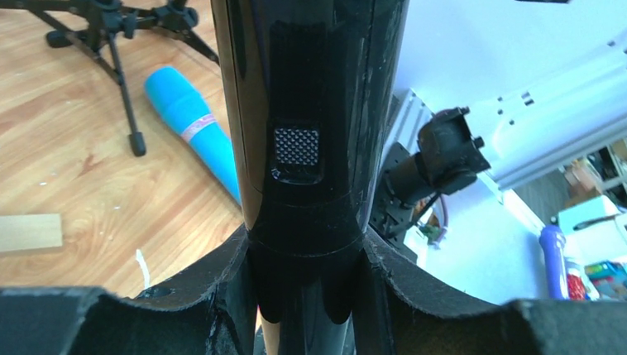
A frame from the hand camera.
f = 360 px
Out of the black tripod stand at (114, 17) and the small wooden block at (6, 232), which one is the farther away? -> the black tripod stand
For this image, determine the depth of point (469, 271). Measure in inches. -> 22.2 inches
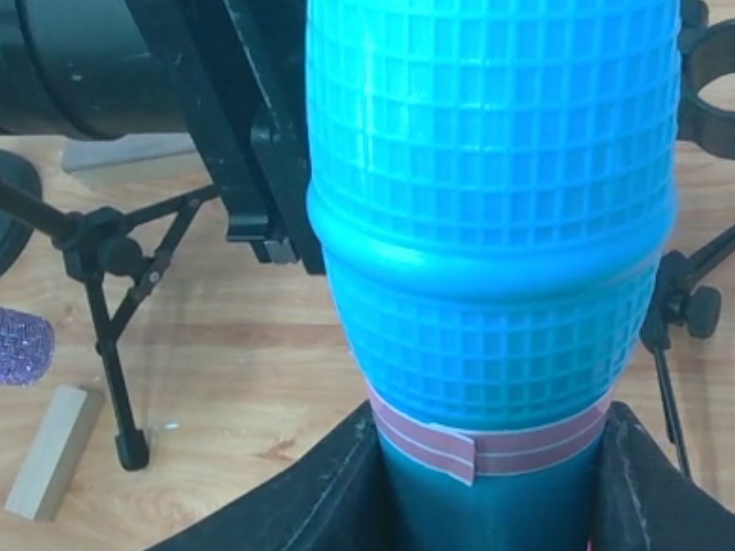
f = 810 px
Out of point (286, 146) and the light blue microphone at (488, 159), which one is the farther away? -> point (286, 146)
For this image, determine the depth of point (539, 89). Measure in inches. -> 3.0 inches
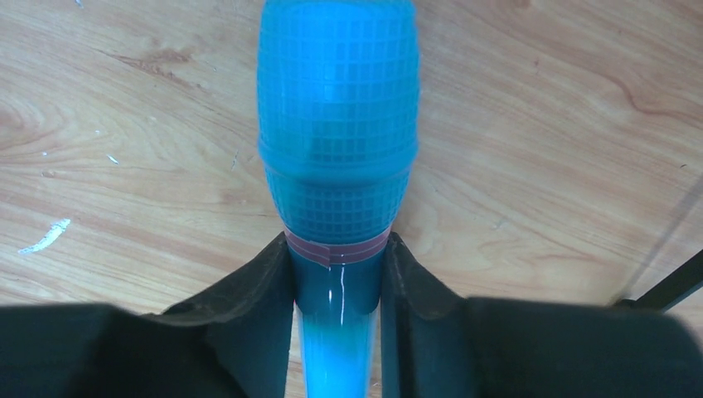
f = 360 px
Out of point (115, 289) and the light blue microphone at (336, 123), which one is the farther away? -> point (115, 289)
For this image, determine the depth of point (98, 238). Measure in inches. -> 6.0 inches
